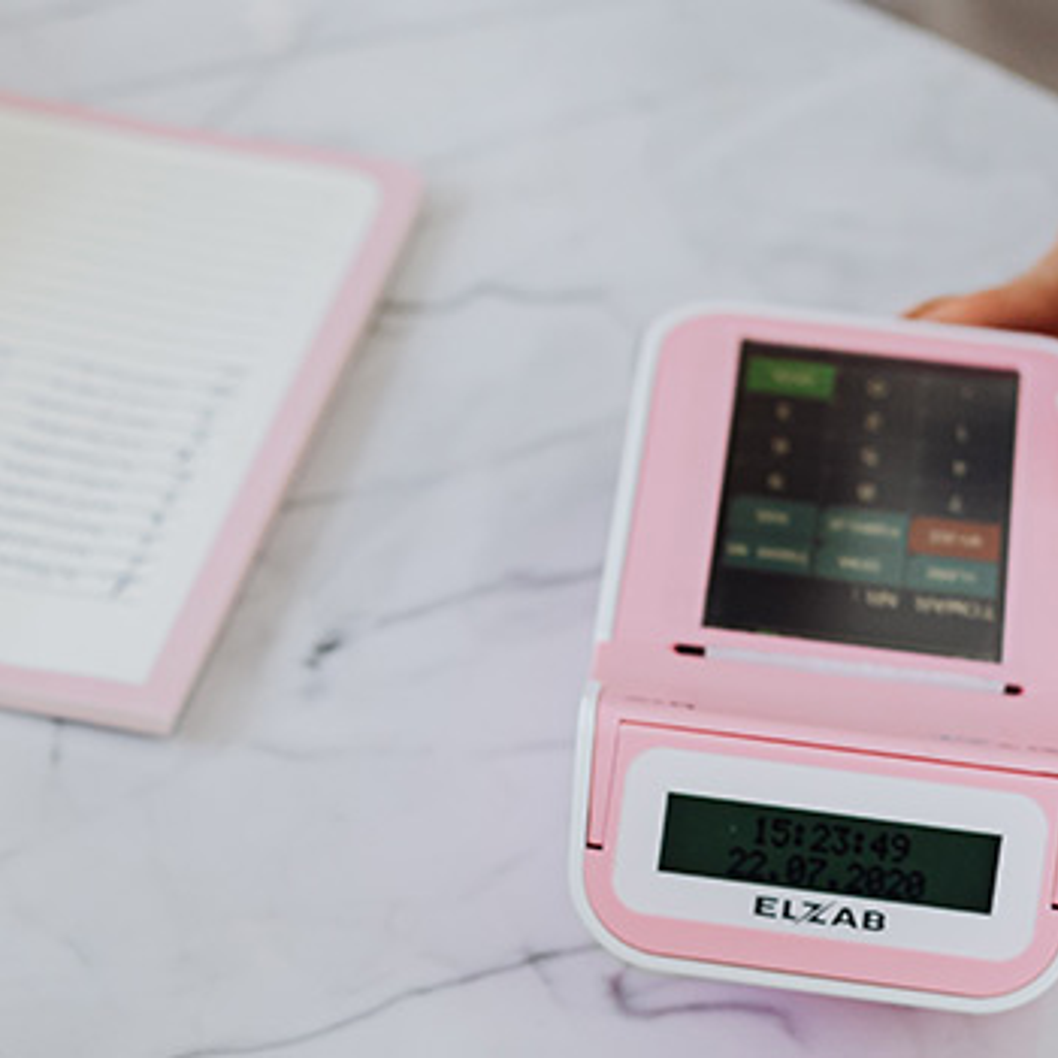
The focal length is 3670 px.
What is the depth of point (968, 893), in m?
0.675
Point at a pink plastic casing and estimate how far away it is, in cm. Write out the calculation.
Pixel: (844, 675)
Endpoints: (784, 312), (908, 1002)
Apparent span = √((908 − 784)² + (1002 − 312)²) = 701 px
True span ≈ 13.5 cm
Depth = focal length × true span / apparent span = 3670 × 13.5 / 701 = 70.7 cm
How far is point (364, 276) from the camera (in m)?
0.861
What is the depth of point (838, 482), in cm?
75.1
